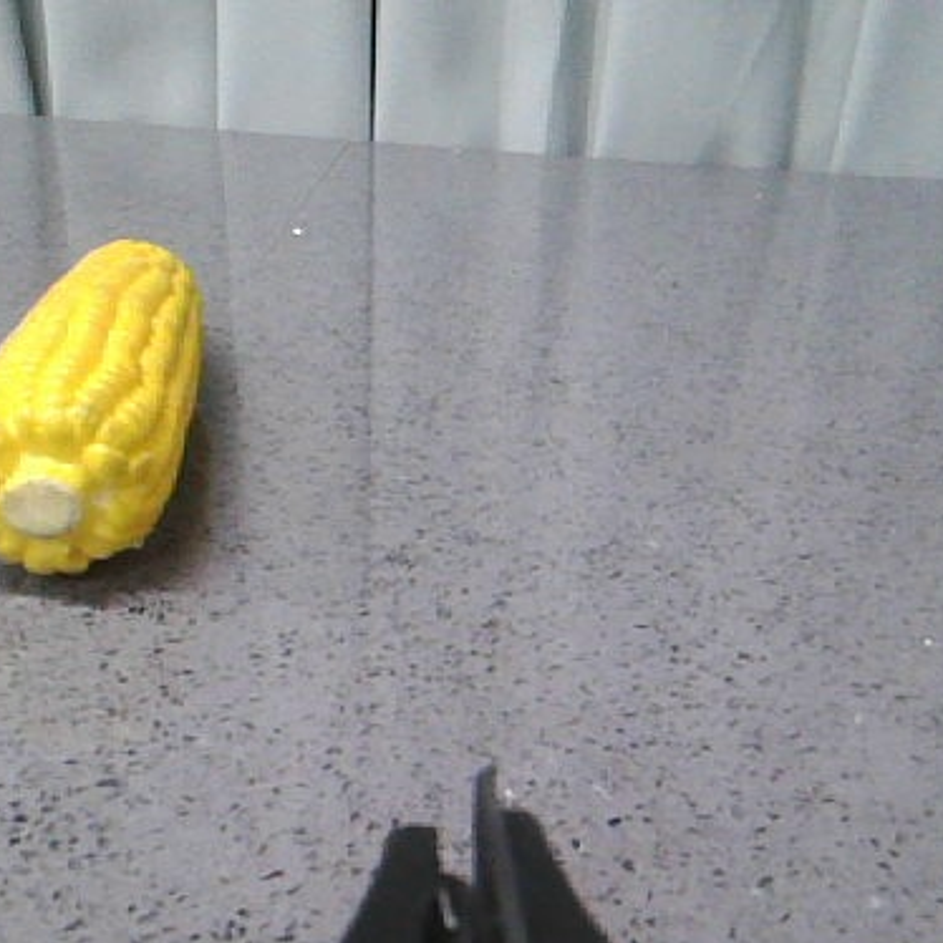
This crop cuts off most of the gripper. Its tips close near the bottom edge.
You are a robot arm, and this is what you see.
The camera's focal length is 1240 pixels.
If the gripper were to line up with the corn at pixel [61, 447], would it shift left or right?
Easy: left.
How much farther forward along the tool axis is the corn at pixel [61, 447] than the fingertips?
6 inches from the fingertips.
